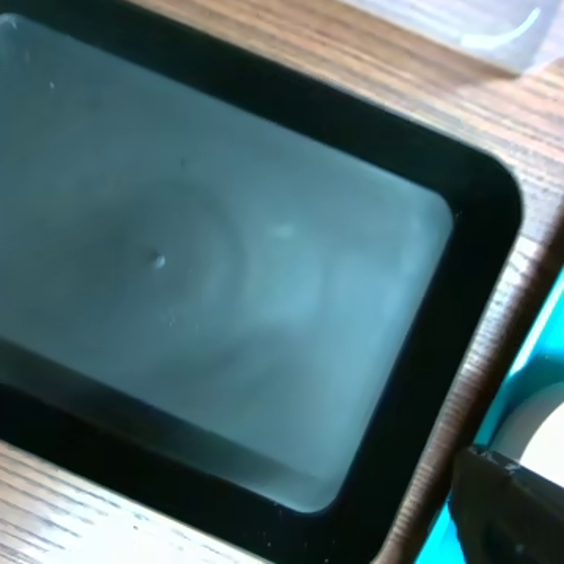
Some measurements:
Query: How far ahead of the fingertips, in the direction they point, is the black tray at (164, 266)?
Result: about 6.2 inches
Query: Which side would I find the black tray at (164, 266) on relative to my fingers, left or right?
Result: left
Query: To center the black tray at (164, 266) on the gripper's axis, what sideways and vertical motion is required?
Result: left 0.9 inches / down 1.2 inches
